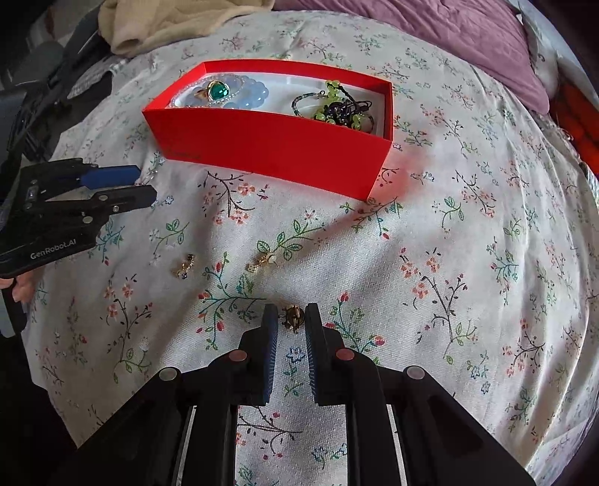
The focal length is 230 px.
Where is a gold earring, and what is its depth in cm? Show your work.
Position in the image: (291, 318)
Endpoints: (286, 327), (299, 306)
Size in pixels = √((299 - 286)² + (327 - 306)²) = 25 px
Physical size ≈ 1.4 cm
Distance from the camera = focal length × physical size / size in pixels = 230 × 1.4 / 25 = 12.9 cm
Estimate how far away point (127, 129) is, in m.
0.199
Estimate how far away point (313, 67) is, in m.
0.149
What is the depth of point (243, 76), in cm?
15.9
